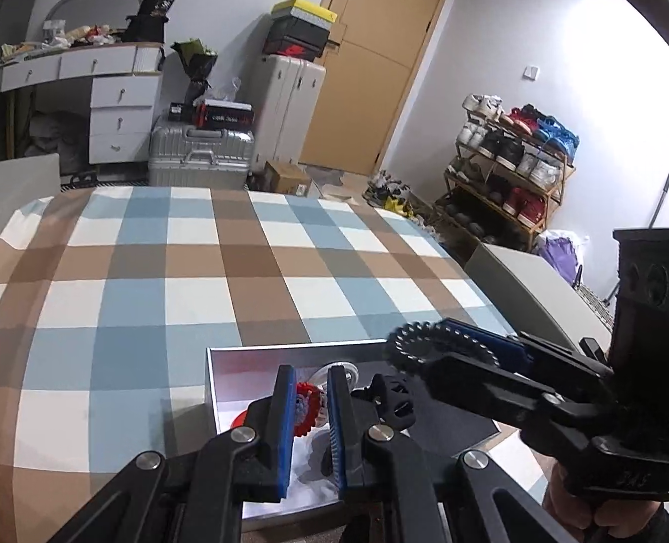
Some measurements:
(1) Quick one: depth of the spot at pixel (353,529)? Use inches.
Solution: 5.6 inches
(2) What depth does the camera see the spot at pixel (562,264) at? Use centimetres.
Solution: 110.6 centimetres
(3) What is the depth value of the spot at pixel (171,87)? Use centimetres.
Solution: 138.1 centimetres
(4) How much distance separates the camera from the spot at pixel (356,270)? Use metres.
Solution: 0.397 metres
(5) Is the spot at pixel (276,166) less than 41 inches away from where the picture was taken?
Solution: no
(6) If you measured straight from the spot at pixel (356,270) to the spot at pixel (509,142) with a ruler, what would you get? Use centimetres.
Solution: 136.5 centimetres
